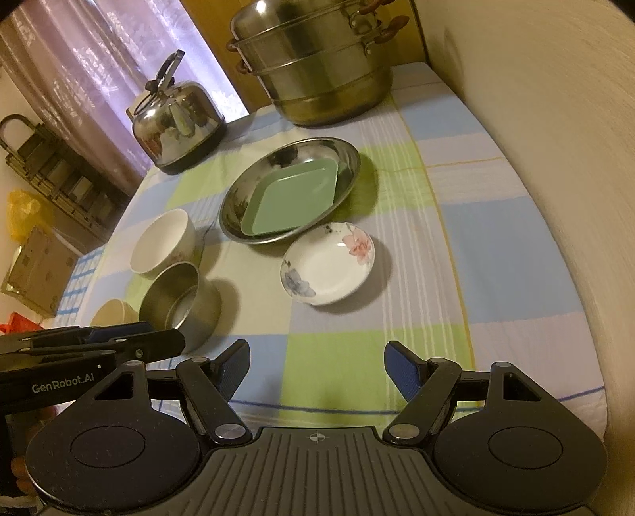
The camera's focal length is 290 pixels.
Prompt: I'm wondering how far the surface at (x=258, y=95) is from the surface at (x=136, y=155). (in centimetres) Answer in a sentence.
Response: The distance separating the surface at (x=136, y=155) and the surface at (x=258, y=95) is roughly 157.7 centimetres.

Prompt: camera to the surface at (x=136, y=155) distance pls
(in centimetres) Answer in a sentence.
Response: Seen from the camera, the surface at (x=136, y=155) lies at a depth of 171.1 centimetres.

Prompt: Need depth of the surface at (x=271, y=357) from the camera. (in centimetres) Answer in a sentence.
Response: The camera is separated from the surface at (x=271, y=357) by 28.9 centimetres.

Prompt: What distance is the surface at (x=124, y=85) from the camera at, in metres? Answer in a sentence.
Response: The camera is separated from the surface at (x=124, y=85) by 1.250 metres.

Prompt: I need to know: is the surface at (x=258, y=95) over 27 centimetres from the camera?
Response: Yep.

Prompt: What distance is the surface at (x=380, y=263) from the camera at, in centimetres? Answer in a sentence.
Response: The range from the camera to the surface at (x=380, y=263) is 30.1 centimetres.

